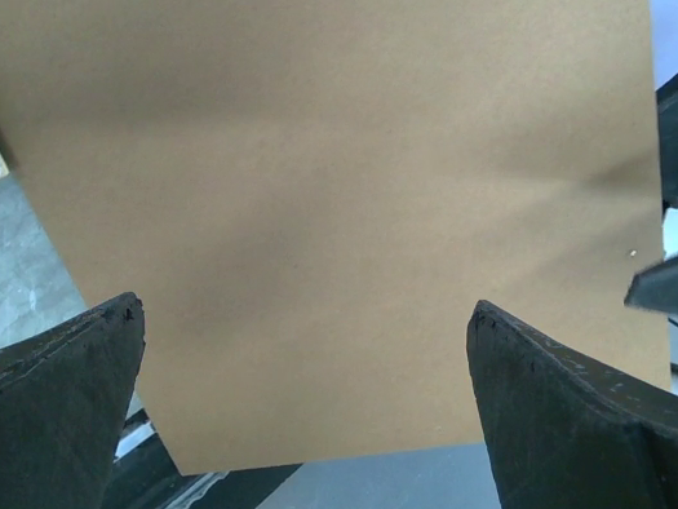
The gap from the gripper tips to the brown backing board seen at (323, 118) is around 0.12 metres.
